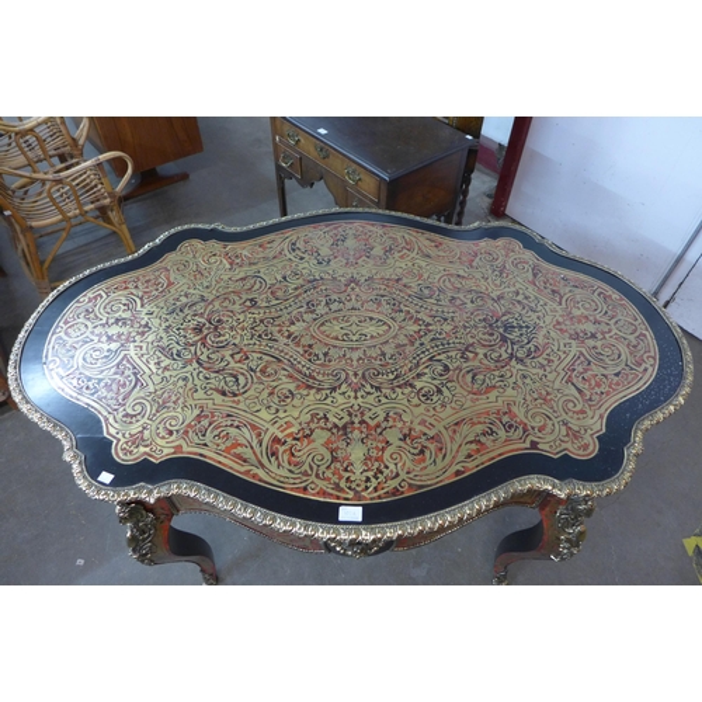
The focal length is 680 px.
viewer distance to the wooden cabinet at pixel (374, 162) - 2.26 m
depth at the centre table at pixel (351, 383) - 1.58 m
camera depth of the point at (51, 369) - 1.62 m
the point at (316, 435) observed depth - 1.49 m
camera-to-point at (301, 476) distance - 1.44 m
measured depth of the point at (376, 226) - 2.00 m
